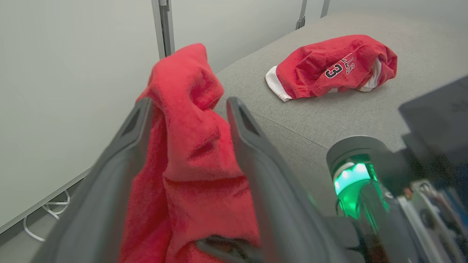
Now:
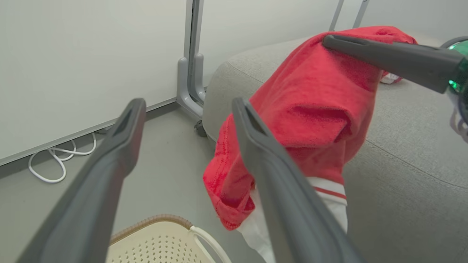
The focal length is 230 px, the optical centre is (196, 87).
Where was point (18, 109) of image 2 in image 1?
[0, 179]
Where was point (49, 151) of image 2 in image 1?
[43, 208]
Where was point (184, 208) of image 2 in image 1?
hidden
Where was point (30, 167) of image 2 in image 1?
[25, 228]
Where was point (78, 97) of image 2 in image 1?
[62, 149]
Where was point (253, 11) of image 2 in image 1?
[224, 18]
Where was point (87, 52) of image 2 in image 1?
[61, 103]
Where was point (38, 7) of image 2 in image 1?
out of view
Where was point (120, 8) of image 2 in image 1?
[87, 51]
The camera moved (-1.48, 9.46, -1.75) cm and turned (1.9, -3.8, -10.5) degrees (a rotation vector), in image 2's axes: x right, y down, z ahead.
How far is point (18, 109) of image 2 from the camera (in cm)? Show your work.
In image 1: (0, 179)
Lens distortion: too large to triangulate
Depth by eye ≈ 56.5 cm
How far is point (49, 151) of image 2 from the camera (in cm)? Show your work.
In image 1: (43, 208)
Lens distortion: too large to triangulate
Depth by eye ≈ 72.0 cm
